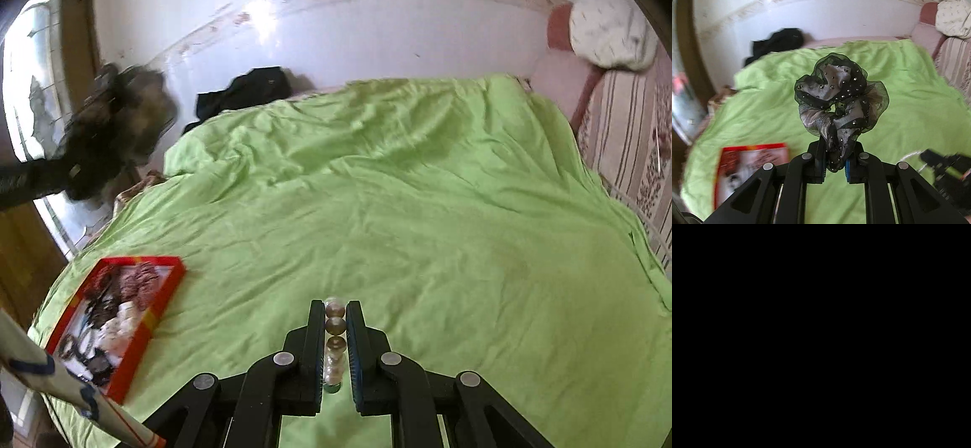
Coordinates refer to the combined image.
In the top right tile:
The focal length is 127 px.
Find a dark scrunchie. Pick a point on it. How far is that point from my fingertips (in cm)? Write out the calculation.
Where the fingertips would meet: at (835, 131), depth ≈ 13.1 cm
Dark scrunchie: at (840, 96), depth ≈ 8.9 cm
Forward = object depth - fingertip depth = 8.9 - 13.1 = -4.2 cm
Right of the fingertips ≈ 0.3 cm
Down from the fingertips ≈ -3.6 cm
Distance = √(forward² + right² + down²) = √((-4.2)² + 0.3² + (-3.6)²) = 5.5 cm
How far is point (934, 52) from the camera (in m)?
0.568
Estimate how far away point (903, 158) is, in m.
0.299
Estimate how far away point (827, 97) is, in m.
0.090
